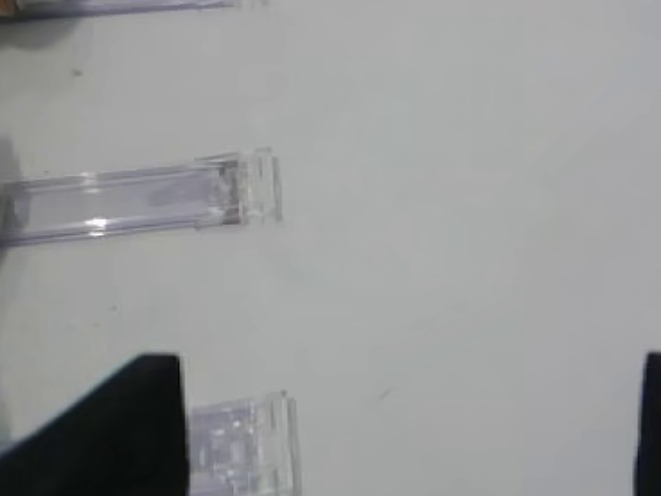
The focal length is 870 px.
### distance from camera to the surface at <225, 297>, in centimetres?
approximately 33.8 centimetres

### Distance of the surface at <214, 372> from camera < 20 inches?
yes

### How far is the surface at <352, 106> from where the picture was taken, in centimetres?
approximately 39.7 centimetres

